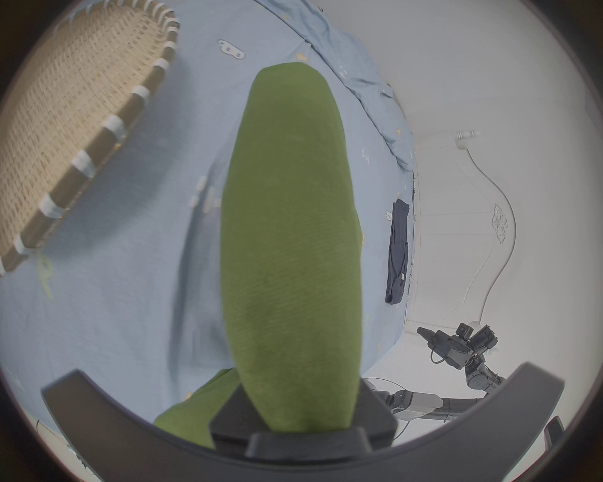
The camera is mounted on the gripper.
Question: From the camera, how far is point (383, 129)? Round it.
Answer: 0.53 m

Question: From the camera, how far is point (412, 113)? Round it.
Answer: 1.14 m

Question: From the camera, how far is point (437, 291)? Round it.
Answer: 0.75 m

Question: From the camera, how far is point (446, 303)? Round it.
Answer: 0.69 m

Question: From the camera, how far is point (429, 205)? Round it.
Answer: 0.89 m

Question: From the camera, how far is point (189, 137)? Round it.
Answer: 0.13 m

